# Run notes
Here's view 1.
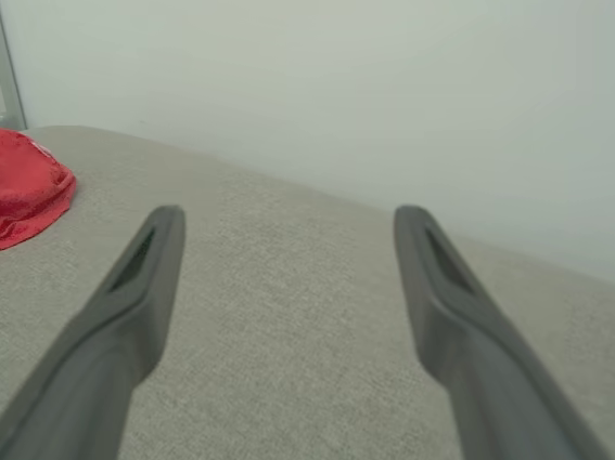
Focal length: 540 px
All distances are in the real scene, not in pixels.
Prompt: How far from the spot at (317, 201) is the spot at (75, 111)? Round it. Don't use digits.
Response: Sixty centimetres.

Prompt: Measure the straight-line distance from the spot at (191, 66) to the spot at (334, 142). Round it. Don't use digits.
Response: Twenty-four centimetres.

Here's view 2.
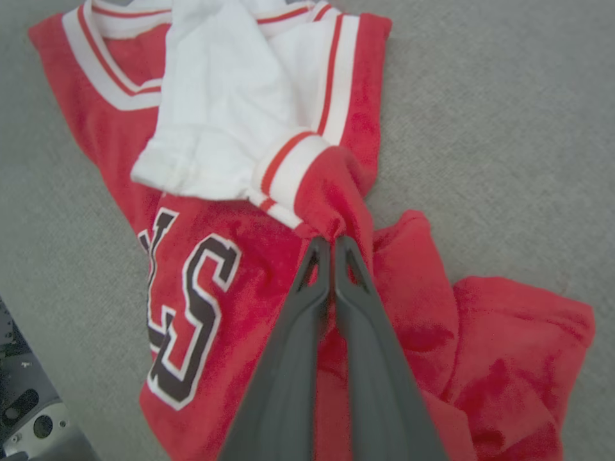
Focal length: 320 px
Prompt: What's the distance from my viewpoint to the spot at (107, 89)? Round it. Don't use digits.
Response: Nineteen centimetres.

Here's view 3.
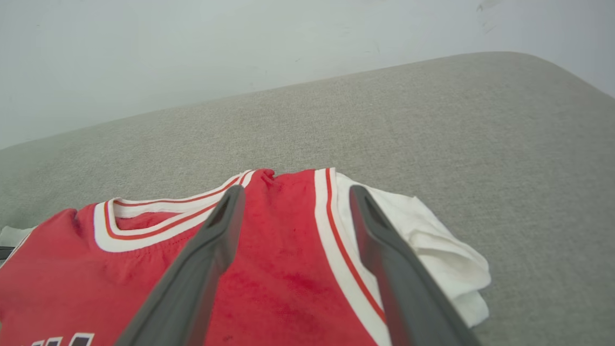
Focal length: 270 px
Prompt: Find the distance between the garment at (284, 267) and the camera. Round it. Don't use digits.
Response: Sixteen centimetres.

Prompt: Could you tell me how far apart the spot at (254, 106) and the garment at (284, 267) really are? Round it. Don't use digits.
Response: Twenty-six centimetres.

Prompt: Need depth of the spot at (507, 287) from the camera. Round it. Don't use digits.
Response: Fifteen centimetres.

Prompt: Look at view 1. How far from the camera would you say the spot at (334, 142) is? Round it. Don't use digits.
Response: Sixty-six centimetres.

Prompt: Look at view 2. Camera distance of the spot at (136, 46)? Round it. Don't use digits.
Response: Nineteen centimetres.

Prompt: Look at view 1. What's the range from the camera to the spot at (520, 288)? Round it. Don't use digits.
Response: Thirty-nine centimetres.

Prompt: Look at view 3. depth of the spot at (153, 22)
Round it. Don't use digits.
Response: Forty-eight centimetres.

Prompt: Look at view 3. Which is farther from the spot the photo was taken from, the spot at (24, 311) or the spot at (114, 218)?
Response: The spot at (114, 218).

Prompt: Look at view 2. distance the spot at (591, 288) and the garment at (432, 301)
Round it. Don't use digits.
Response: Ten centimetres.

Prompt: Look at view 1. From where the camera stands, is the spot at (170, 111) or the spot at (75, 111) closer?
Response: The spot at (170, 111).

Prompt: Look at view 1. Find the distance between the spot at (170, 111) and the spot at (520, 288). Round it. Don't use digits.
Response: Fifty-eight centimetres.

